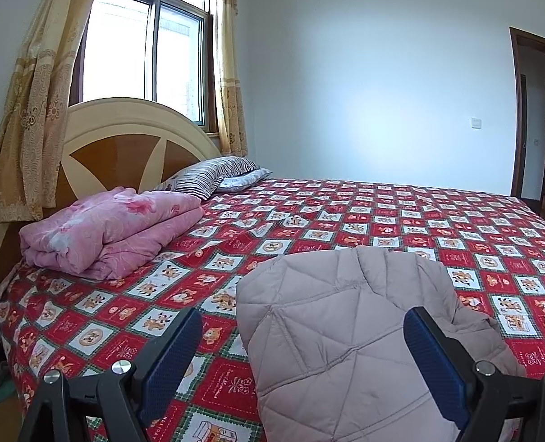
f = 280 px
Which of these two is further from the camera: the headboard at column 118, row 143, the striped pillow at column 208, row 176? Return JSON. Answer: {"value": "striped pillow"}
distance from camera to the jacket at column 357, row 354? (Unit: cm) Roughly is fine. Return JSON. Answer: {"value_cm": 23}
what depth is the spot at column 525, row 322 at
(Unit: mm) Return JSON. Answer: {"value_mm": 321}
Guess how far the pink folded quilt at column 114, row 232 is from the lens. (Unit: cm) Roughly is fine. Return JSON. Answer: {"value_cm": 62}
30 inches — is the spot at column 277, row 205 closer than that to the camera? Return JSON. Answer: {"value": false}
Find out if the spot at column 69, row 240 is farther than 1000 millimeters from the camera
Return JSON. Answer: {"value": false}
